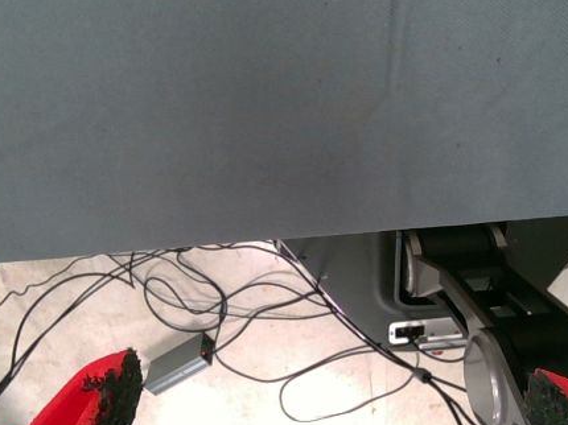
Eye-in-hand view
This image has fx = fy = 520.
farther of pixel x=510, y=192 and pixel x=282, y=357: pixel x=282, y=357
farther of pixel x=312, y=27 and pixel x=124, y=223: pixel x=124, y=223
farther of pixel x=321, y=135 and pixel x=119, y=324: pixel x=119, y=324
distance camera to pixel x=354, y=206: 0.250 meters
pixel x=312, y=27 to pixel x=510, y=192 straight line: 0.124 meters
